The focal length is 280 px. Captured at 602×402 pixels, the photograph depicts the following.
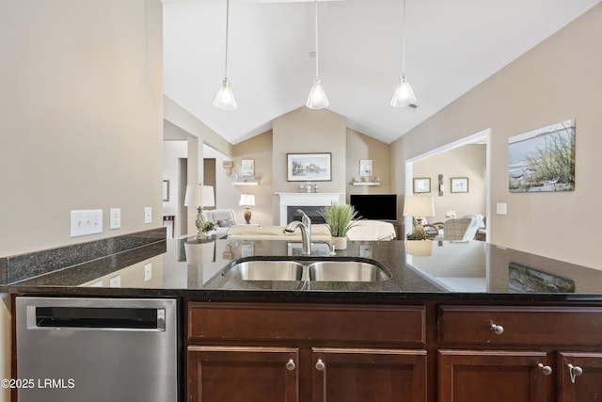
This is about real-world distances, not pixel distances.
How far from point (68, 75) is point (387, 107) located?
5.13 metres

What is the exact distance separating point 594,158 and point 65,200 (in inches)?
131

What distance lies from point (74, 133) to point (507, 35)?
3.50 metres

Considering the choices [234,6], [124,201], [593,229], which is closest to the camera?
[124,201]

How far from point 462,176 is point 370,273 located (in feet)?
22.2

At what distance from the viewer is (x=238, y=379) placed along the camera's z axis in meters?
0.95

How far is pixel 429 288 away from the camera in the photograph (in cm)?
97

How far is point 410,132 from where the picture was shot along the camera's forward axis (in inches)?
237

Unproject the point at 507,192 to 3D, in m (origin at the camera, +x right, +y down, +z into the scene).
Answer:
(2.22, -0.09, 2.98)

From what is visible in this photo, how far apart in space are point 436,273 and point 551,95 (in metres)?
2.38

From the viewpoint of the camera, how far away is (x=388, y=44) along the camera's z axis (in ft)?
11.1

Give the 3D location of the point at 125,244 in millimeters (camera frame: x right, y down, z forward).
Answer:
(-997, 246, 1574)

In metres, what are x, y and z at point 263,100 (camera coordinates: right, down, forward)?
(-0.74, -2.01, 5.53)

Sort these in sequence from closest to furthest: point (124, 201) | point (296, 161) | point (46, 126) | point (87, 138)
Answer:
point (46, 126)
point (87, 138)
point (124, 201)
point (296, 161)

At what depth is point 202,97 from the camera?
4.31m

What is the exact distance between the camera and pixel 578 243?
7.10ft

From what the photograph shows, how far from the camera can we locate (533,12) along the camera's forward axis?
7.50 feet

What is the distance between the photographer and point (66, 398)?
3.02ft

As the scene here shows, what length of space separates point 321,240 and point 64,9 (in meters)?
1.95

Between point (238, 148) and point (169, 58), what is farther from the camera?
point (238, 148)

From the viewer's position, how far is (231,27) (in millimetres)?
3088

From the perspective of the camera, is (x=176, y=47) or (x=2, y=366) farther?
(x=176, y=47)
